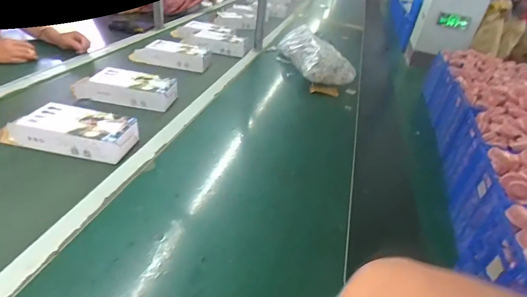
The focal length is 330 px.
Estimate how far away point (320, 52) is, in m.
1.17
